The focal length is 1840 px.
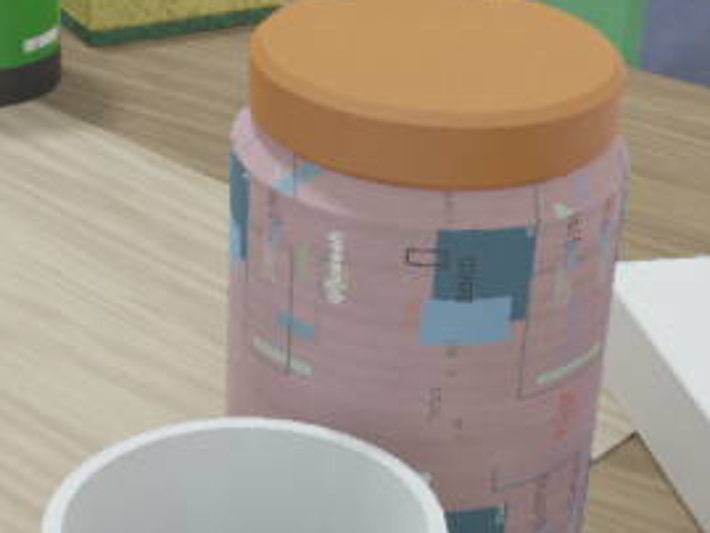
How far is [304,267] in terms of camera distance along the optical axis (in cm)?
33.1

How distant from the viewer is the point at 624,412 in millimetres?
509

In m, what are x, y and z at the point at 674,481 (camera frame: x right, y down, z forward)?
(0.083, 0.056, 0.475)

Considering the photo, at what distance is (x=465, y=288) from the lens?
1.066 ft

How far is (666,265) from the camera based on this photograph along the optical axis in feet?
1.72

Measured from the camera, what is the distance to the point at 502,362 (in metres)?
0.33

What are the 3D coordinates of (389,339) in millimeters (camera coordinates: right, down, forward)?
(6, 13, 330)

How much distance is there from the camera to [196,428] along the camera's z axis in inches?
13.15

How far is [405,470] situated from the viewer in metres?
0.33

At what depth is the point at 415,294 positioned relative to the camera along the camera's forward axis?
0.33 metres

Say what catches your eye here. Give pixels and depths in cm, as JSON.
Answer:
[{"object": "jar", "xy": [439, 294], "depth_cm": 32.5}]
